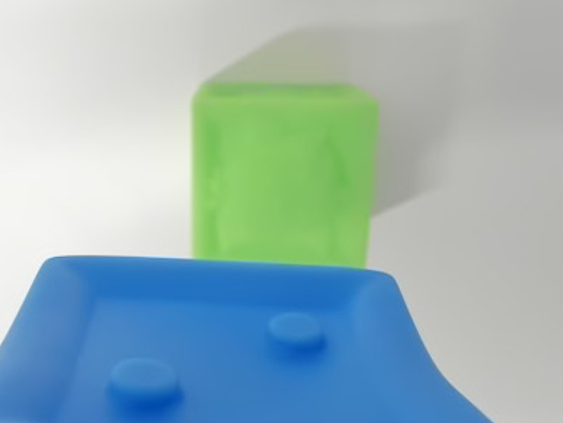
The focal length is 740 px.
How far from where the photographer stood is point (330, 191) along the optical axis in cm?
21.8

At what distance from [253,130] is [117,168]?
73mm

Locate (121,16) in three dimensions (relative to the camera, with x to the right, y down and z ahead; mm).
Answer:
(-55, -66, 254)

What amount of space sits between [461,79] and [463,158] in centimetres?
2.8

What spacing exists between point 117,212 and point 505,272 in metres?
0.147

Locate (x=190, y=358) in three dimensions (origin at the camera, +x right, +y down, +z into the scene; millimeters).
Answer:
(-11, 17, 84)

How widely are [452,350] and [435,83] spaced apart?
10.2 centimetres

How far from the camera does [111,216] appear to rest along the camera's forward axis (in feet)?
0.885

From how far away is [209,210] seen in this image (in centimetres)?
21.8

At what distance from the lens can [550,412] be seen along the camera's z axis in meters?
0.299

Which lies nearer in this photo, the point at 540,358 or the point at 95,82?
the point at 95,82

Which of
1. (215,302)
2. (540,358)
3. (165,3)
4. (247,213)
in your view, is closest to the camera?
(215,302)

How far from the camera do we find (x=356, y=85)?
26.4 cm

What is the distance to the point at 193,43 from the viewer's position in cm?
25.7

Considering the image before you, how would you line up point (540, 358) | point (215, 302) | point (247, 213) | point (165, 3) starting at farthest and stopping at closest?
point (540, 358) → point (165, 3) → point (247, 213) → point (215, 302)

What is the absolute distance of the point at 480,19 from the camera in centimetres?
26.1

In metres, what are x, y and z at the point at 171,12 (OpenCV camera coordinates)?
(-0.038, -0.068, 0.254)

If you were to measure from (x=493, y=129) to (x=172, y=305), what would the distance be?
0.199 m

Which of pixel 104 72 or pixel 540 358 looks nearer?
pixel 104 72

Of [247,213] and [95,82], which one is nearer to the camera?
[247,213]

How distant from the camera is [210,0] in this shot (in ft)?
0.833

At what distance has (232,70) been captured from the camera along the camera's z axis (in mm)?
260
